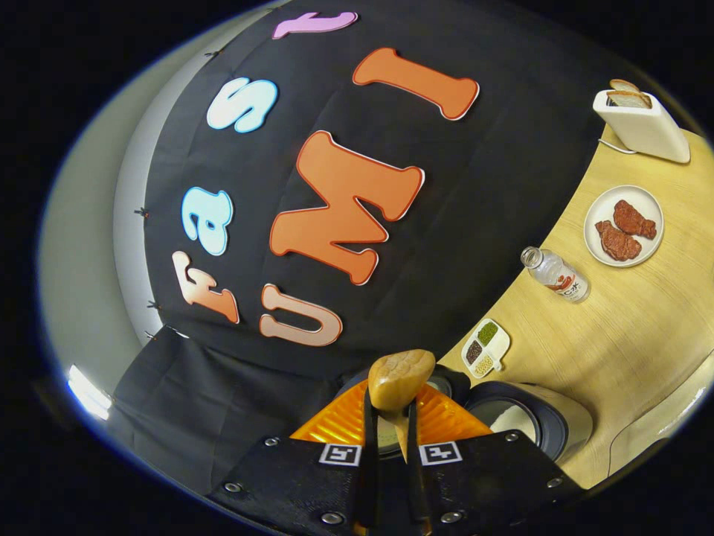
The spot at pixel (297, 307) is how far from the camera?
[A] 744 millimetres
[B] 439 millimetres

[A] 744 millimetres

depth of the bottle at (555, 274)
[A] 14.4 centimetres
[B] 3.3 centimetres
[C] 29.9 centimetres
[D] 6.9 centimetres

[C] 29.9 centimetres

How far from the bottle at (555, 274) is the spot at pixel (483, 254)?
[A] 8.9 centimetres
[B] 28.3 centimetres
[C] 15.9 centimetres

[B] 28.3 centimetres

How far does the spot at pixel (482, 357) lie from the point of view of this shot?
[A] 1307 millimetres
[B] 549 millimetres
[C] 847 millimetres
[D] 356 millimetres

[B] 549 millimetres

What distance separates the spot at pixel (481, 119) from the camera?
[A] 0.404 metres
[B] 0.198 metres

[A] 0.404 metres

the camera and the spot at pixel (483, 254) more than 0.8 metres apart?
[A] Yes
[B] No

[B] No

